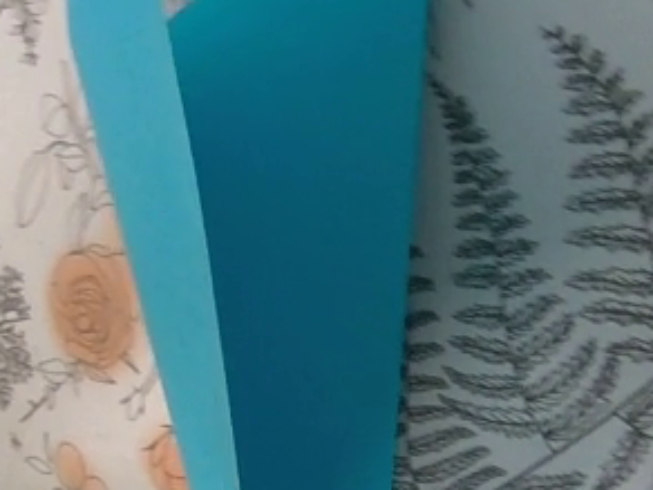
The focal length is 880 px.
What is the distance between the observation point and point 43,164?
19.0 centimetres

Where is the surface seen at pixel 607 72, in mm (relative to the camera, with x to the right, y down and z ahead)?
(35, -22, 118)

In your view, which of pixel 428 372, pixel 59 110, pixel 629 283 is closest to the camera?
pixel 629 283

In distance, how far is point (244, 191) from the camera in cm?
13.6

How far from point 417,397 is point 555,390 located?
0.077ft

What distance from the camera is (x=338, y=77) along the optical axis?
131 millimetres

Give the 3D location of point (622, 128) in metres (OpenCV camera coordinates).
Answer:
(0.038, -0.015, 0.118)

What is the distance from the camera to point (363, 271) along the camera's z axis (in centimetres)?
13.6

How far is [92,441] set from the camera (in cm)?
19.6

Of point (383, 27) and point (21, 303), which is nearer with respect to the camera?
point (383, 27)

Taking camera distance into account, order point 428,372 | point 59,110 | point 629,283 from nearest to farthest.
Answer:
point 629,283 → point 428,372 → point 59,110

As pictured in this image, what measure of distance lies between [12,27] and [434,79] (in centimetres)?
10.3

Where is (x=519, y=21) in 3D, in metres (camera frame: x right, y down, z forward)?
(0.026, -0.030, 0.124)

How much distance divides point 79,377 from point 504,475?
10.3 cm

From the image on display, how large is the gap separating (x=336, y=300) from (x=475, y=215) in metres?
0.024

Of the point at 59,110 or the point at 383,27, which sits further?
the point at 59,110

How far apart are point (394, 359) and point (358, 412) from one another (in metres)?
0.011

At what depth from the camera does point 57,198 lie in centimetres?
18.9

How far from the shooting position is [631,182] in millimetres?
118

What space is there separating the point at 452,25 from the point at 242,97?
0.104ft

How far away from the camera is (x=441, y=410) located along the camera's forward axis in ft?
0.460

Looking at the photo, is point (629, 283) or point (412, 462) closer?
point (629, 283)

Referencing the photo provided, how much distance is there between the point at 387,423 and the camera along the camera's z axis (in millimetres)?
142
